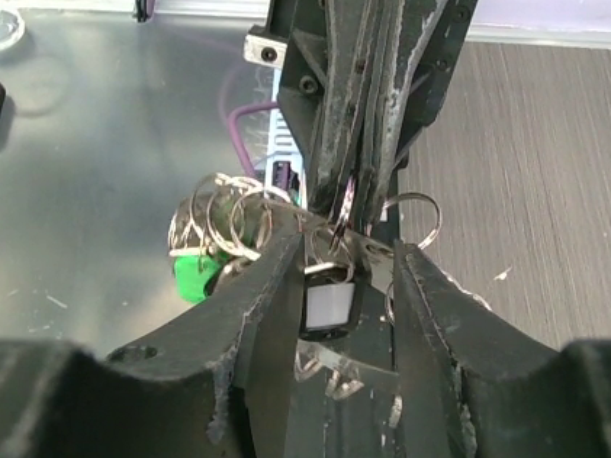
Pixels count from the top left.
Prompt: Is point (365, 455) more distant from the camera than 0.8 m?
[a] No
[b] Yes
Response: [a]

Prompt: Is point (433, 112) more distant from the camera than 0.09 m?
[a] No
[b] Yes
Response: [b]

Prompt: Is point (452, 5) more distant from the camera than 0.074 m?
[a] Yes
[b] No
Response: [a]

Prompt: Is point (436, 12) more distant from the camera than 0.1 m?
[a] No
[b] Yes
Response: [b]

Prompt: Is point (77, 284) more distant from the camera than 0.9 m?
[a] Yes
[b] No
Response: [b]

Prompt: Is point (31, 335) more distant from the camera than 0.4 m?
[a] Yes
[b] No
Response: [a]

